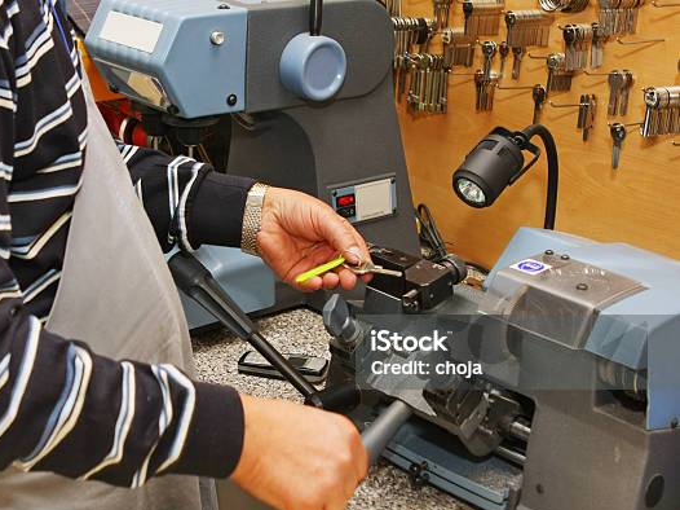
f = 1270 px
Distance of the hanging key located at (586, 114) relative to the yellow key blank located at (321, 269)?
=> Roughly 0.51 meters.
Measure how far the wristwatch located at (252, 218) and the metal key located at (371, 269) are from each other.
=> Looks like 0.13 meters.
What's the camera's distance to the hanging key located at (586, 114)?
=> That's 1.58 meters.
